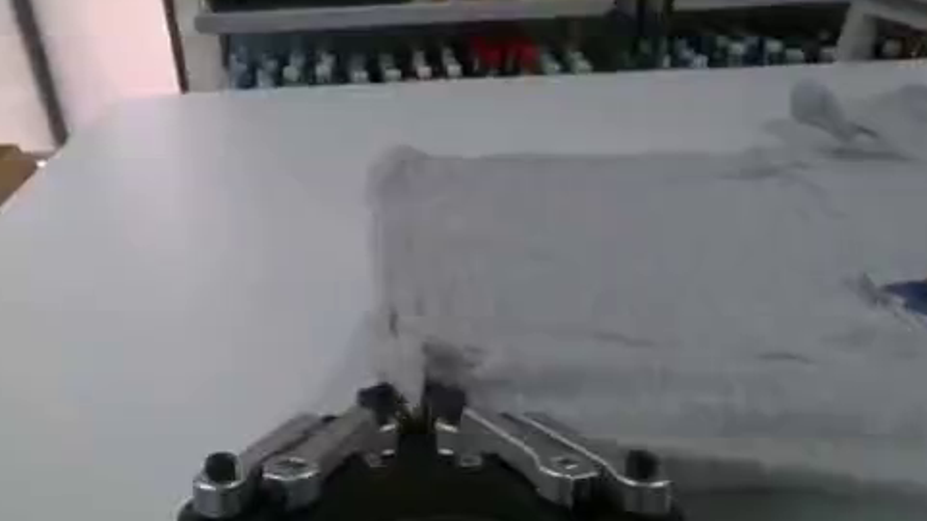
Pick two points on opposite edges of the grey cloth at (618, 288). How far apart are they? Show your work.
Physical size ≈ 26.2 cm
Edge pixels: (382, 288), (877, 288)
Apparent size = 877 - 382 = 495 px
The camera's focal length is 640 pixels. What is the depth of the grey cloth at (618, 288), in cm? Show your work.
Distance = focal length * physical size / apparent size = 640 * 26.2 / 495 = 33.9 cm
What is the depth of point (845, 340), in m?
0.30
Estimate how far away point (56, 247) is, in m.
0.42
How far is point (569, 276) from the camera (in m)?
0.36
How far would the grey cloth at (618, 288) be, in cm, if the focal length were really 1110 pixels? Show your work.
Distance = focal length * physical size / apparent size = 1110 * 26.2 / 495 = 58.8 cm
